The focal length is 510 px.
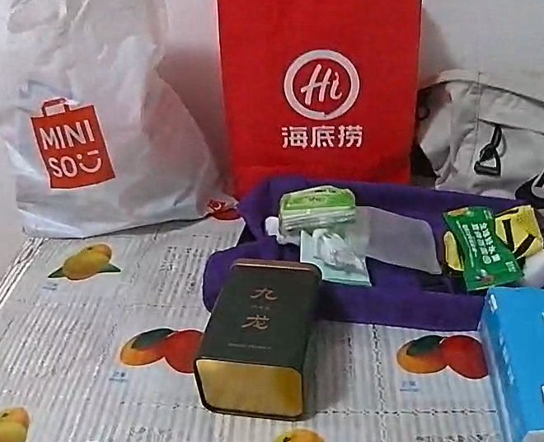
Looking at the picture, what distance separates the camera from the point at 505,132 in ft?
1.833

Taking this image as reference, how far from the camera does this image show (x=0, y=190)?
0.758m

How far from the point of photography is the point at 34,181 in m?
0.551

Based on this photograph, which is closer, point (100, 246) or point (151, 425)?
point (151, 425)

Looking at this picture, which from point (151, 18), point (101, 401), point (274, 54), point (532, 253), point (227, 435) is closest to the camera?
point (227, 435)

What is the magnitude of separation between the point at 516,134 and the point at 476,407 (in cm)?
34.6

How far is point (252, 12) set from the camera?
0.530 m

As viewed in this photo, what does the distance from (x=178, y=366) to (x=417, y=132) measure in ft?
1.371

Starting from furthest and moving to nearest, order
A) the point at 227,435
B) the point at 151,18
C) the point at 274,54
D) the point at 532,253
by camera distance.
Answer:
the point at 274,54 → the point at 151,18 → the point at 532,253 → the point at 227,435

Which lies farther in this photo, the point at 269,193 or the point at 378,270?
the point at 269,193

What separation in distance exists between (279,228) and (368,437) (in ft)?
0.765

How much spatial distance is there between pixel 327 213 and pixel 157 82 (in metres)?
0.233

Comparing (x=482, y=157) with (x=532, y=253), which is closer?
(x=532, y=253)

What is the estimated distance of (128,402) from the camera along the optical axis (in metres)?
0.383

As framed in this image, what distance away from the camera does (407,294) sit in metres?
0.430

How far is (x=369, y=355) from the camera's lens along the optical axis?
41.6 centimetres

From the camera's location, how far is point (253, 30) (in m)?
0.541

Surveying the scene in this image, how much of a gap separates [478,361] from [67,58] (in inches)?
19.20

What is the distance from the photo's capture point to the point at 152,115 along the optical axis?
20.47 inches

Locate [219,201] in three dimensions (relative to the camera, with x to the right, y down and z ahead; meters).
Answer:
(-0.067, -0.025, 0.642)

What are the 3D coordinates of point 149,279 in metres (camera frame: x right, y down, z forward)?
(-0.130, 0.058, 0.524)

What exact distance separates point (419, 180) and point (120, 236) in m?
0.414

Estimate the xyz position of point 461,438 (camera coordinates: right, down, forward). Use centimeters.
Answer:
(14.2, 16.2, 33.6)
